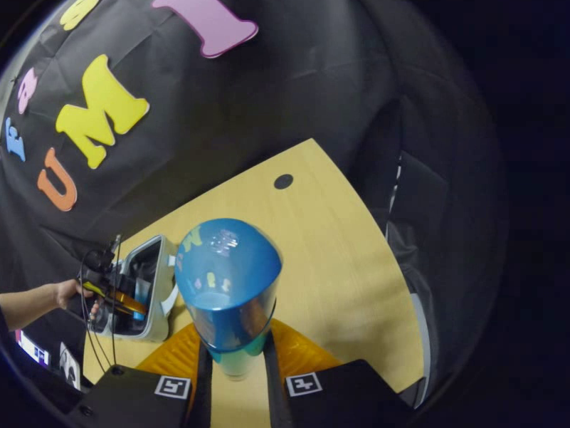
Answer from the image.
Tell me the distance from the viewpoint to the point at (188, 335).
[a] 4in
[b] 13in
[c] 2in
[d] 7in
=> a
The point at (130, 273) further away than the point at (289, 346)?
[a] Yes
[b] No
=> a
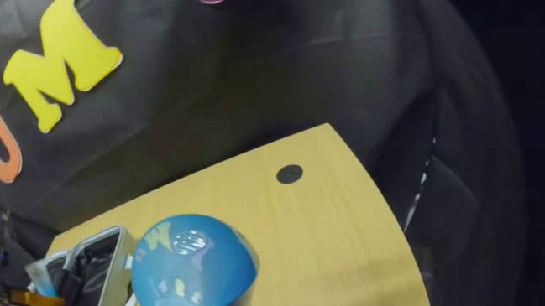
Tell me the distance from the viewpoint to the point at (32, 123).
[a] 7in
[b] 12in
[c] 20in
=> c
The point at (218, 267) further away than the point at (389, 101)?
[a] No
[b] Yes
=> a
